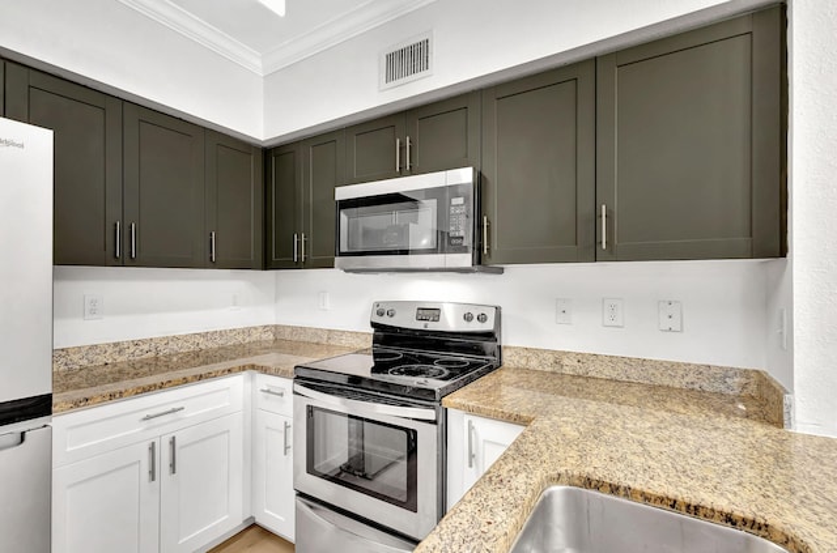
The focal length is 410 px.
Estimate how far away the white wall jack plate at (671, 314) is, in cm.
163.2
